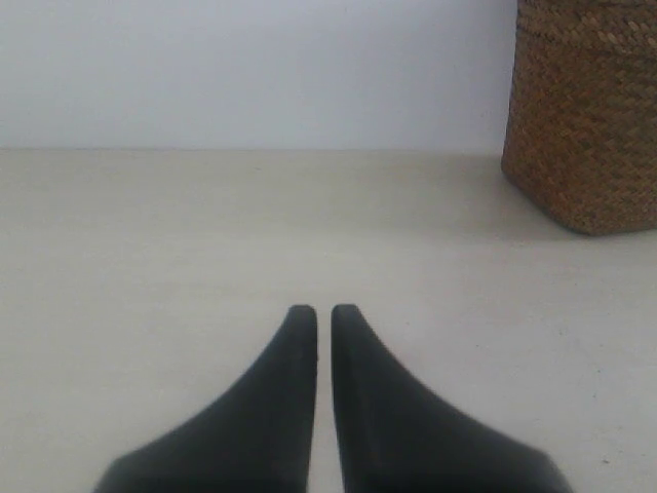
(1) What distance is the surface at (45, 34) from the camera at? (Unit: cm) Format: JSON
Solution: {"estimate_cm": 60.1}
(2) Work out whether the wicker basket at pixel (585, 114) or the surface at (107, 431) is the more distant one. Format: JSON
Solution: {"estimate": "wicker basket at pixel (585, 114)"}
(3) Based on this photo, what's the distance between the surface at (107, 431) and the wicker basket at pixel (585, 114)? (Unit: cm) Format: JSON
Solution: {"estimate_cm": 43.1}
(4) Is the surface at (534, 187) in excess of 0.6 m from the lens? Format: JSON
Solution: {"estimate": false}
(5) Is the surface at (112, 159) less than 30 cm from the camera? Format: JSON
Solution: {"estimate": false}
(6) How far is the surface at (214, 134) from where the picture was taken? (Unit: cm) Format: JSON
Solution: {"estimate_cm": 66.0}
